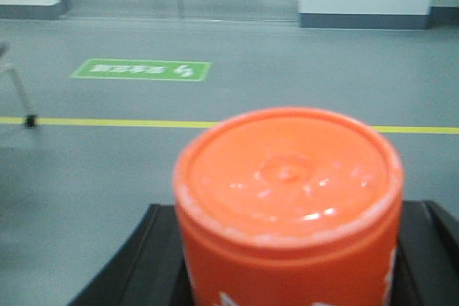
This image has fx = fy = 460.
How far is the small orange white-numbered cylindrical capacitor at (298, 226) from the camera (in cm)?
8.6
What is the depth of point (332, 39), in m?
3.32
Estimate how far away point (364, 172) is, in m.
0.09
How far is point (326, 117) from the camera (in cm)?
10.2
